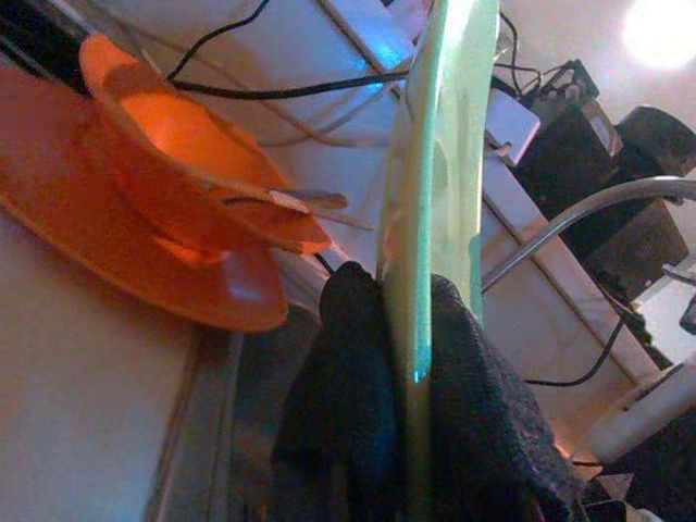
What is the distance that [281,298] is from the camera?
31.8cm

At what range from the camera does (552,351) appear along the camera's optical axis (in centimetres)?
61.4

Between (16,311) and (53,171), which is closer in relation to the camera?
(16,311)

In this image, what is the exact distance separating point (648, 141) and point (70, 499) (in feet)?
2.412

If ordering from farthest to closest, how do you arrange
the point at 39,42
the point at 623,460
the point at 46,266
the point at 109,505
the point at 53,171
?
the point at 623,460 → the point at 39,42 → the point at 53,171 → the point at 46,266 → the point at 109,505

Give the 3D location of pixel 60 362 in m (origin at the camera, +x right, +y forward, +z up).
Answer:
(-0.111, 0.167, -0.036)

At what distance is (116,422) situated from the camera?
171 millimetres

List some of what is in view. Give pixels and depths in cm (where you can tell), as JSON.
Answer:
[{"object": "orange plate", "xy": [110, 240], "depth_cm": 22.6}, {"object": "orange bowl", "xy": [186, 163]}]

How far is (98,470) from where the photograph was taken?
153mm

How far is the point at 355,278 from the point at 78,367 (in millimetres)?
145

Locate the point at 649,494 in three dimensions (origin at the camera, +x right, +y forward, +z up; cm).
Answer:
(34.6, 50.4, -26.2)

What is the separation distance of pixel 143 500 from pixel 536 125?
45.2 centimetres

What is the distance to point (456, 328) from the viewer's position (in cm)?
6.9

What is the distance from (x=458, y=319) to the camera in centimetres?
7.1

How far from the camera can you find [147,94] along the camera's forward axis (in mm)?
316

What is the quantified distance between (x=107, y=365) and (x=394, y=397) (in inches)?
6.47

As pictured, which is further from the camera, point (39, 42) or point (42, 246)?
point (39, 42)

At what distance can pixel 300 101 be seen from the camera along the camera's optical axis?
0.423 metres
